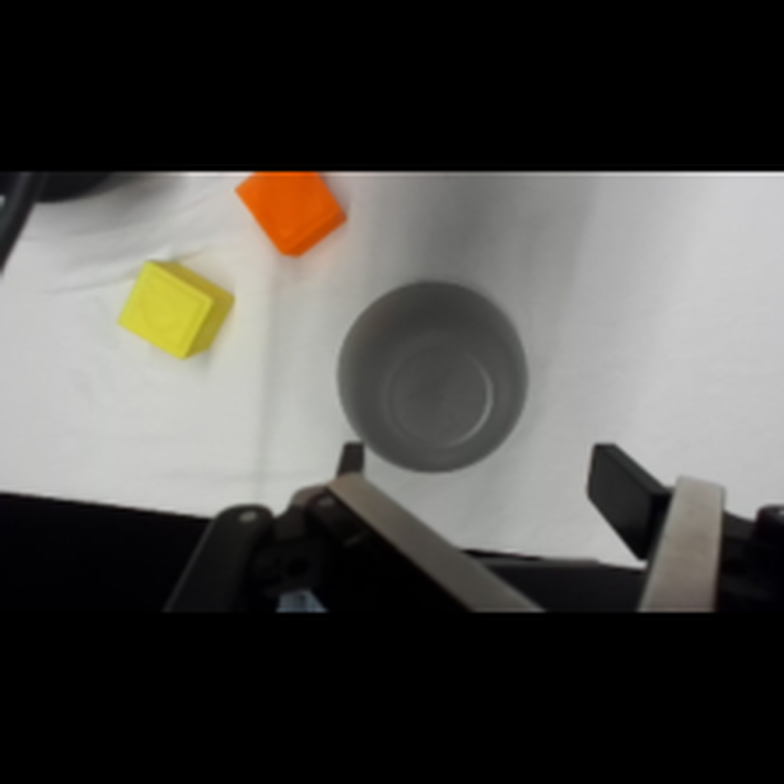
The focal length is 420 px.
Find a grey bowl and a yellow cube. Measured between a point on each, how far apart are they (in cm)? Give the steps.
Grey bowl: at (432, 376), depth ~ 33.7 cm
Yellow cube: at (173, 309), depth ~ 32.1 cm
Offset in the image plane ~ 20.4 cm
Depth offset = 33.7 - 32.1 = 1.6 cm
Total distance = sqrt(offset in the image plane**2 + depth offset**2) = sqrt(20.4**2 + 1.6**2) = 20.5 cm
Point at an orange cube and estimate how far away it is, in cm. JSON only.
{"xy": [292, 211], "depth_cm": 30.4}
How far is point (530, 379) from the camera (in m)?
0.395
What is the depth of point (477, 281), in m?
0.370
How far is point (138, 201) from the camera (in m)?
0.345
